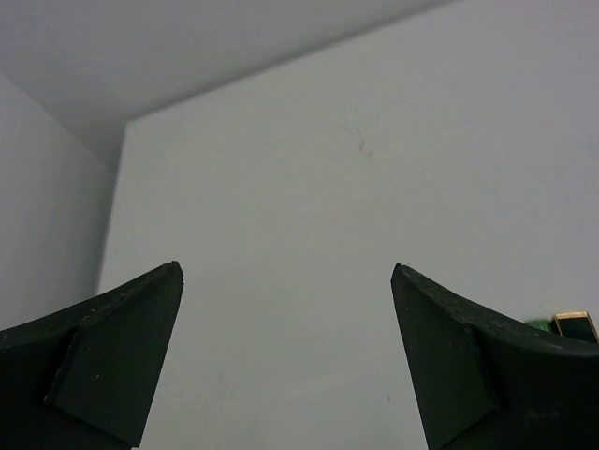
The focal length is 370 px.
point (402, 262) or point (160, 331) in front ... Point (160, 331).
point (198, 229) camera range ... 44.6 cm.
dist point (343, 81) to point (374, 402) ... 40.7 cm.
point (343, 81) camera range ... 51.1 cm.
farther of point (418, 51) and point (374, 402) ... Point (418, 51).
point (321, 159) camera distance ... 44.5 cm.
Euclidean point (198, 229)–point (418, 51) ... 37.7 cm.
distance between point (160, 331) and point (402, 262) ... 26.3 cm.
